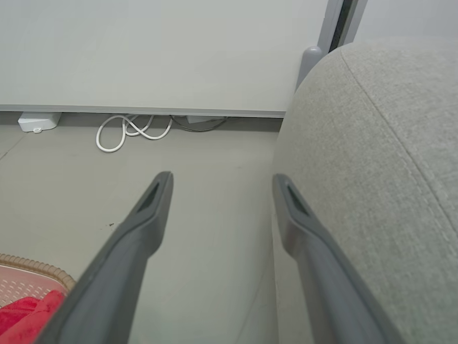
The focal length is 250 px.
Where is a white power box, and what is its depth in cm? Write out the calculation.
Pixel: (38, 121)
Opposite edges: (18, 122), (57, 123)
Apparent size = sqrt((57 - 18)^2 + (123 - 122)^2) = 39 px
Real size ≈ 10.1 cm
Depth = focal length * real size / apparent size = 250 * 10.1 / 39 = 64.7 cm
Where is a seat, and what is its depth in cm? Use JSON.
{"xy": [410, 164], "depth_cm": 13.5}
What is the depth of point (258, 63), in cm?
55.5
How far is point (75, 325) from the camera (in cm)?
5.2
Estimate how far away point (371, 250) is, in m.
0.130
